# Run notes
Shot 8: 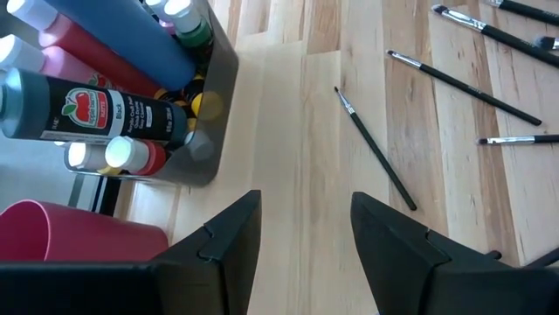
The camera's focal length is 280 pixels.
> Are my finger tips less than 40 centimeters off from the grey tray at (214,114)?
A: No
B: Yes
B
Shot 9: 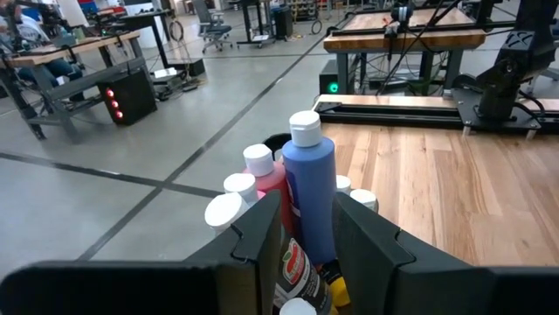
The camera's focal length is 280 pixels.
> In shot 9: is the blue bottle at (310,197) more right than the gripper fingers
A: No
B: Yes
B
